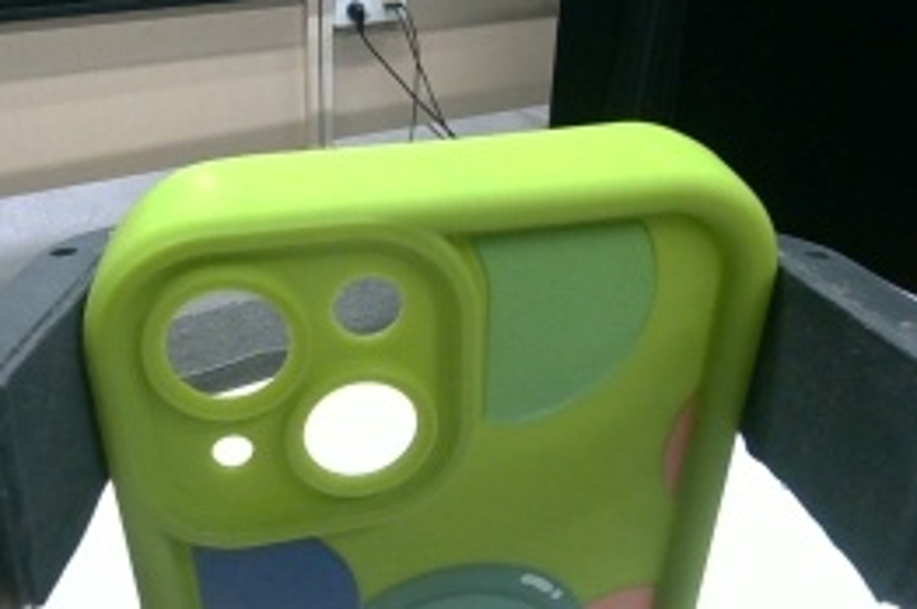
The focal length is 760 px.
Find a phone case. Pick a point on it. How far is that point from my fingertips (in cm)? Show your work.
Where the fingertips would meet: pixel (431, 269), depth ≈ 11.4 cm
Phone case: pixel (421, 334), depth ≈ 7.9 cm
Ahead = object depth − fingertip depth = 7.9 − 11.4 = -3.5 cm
Right of the fingertips ≈ -0.4 cm
Down from the fingertips ≈ 0.5 cm
Straight-line distance = √(ahead² + right² + down²) = √((-3.5)² + (-0.4)² + 0.5²) = 3.6 cm
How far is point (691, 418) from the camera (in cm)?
8.7
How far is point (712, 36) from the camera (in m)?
1.338
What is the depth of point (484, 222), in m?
0.075
